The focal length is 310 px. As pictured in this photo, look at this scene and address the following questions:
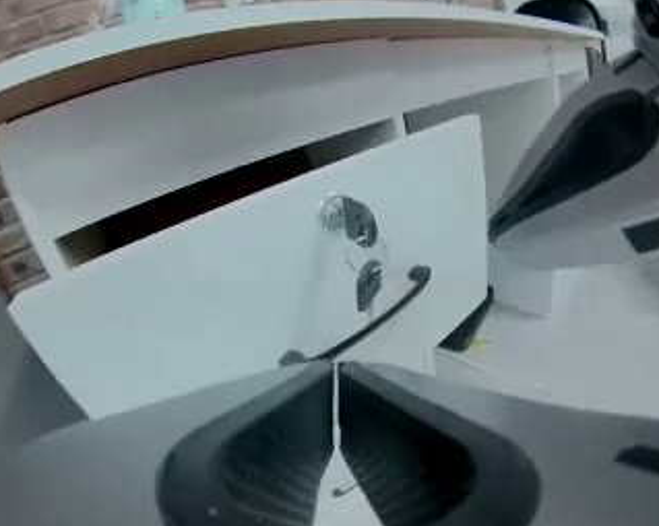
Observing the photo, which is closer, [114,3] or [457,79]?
[114,3]

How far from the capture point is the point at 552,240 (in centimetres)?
11.7

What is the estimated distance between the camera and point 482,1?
107.2 centimetres

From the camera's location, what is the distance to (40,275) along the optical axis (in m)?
0.544

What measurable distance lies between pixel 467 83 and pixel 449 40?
0.063 metres

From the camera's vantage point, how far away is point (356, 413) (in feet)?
0.338

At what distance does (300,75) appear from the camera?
21.3 centimetres

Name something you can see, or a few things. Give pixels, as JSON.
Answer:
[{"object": "key", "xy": [350, 223]}]

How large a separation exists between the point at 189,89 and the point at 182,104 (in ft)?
0.035

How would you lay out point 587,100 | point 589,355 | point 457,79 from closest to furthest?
point 587,100 → point 457,79 → point 589,355

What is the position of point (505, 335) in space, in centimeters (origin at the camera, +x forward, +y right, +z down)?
(82.5, 49.1, 21.5)

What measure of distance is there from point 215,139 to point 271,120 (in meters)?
0.045

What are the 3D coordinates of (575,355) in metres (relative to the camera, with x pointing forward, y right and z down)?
(0.700, 0.634, 0.263)

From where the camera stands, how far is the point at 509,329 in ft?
2.738

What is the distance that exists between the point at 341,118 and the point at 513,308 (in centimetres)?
87.4

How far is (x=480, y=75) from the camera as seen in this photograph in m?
0.348

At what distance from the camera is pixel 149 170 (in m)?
0.177

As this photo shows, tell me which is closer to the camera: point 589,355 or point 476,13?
point 476,13
